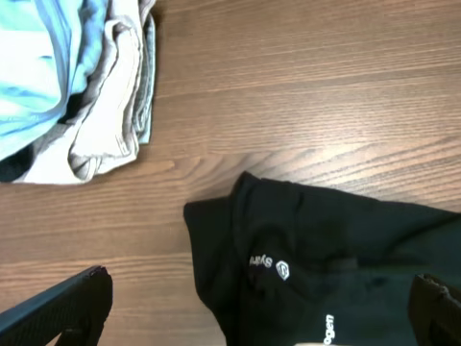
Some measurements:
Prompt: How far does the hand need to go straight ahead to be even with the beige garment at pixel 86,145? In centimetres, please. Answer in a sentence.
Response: For the fingertips to be even with the beige garment at pixel 86,145, the arm must advance 23.2 cm.

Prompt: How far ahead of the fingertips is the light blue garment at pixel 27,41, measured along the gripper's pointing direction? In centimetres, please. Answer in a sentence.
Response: Along where the gripper points, the separation between its tips and the light blue garment at pixel 27,41 is 22.2 cm.

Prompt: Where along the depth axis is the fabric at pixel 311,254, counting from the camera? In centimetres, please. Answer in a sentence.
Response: The distance from the camera to the fabric at pixel 311,254 is 38.2 cm.

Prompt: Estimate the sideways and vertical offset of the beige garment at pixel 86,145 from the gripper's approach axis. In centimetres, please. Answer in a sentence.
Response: To line the gripper up with the beige garment at pixel 86,145 in its own frame, it should move 18.3 cm to the left and 4.4 cm down.

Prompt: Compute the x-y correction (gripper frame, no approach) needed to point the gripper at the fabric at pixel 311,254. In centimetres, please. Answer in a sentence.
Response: To line the gripper up with the fabric at pixel 311,254 in its own frame, it should move 6.0 cm to the right and 18.5 cm down.

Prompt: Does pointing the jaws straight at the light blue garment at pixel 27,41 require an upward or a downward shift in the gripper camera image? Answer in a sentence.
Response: In my own camera frame, to point at the light blue garment at pixel 27,41 I have to go up.

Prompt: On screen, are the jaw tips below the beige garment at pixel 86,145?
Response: Yes.

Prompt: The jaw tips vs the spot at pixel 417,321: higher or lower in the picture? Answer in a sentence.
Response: The jaw tips are higher in the picture.

